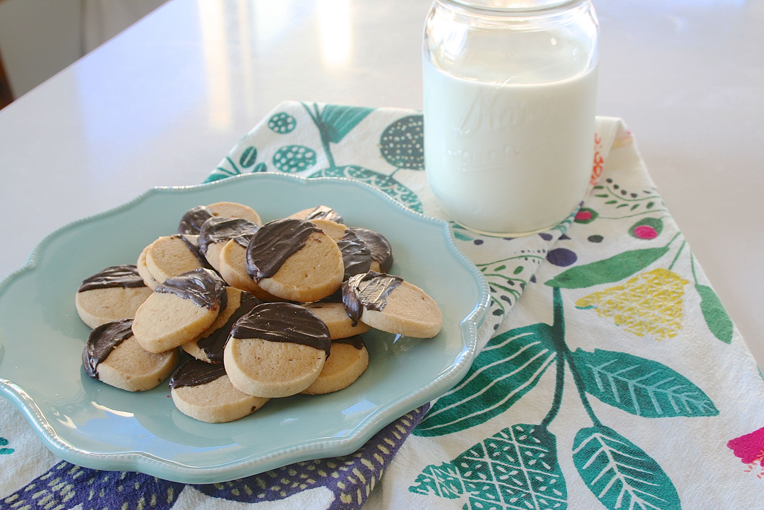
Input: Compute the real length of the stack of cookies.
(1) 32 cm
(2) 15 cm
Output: 2
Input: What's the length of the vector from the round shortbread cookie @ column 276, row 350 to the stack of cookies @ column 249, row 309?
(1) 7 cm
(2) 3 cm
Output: 2
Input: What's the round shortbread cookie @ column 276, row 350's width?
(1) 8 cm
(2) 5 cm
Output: 2
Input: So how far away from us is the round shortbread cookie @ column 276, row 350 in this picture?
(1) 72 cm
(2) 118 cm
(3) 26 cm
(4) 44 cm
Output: 4
